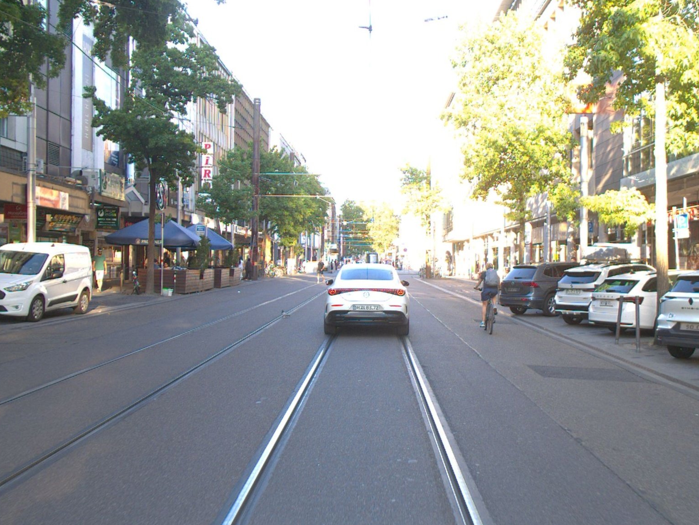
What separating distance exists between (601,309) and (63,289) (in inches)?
535

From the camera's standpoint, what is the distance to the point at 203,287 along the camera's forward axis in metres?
35.5

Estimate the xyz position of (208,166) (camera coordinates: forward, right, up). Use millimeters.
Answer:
(55341, -10475, 6789)

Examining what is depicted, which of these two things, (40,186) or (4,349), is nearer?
(4,349)

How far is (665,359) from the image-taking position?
42.0 feet

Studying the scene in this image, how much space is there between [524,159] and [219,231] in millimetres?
27933

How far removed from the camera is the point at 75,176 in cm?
3144

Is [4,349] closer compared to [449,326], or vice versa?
[4,349]

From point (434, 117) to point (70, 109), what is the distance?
52.1 ft

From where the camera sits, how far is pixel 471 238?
225 ft

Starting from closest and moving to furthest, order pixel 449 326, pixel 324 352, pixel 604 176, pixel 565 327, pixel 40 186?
pixel 324 352 < pixel 449 326 < pixel 565 327 < pixel 40 186 < pixel 604 176

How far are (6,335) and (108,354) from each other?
4217mm

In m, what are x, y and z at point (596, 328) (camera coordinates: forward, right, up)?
(18.86, 6.44, -1.63)

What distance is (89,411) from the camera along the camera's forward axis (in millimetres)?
7673

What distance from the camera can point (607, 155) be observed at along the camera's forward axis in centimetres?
2950

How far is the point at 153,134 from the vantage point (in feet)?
95.8

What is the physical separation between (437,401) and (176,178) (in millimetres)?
27457

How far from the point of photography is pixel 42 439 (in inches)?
259

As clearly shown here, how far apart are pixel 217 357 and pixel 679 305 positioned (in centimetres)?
779

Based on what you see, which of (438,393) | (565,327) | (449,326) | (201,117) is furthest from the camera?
(201,117)

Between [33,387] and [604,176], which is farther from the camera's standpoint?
[604,176]

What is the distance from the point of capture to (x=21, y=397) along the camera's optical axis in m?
8.41

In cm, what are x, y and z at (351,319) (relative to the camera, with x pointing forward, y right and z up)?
(1444, 4, -106)
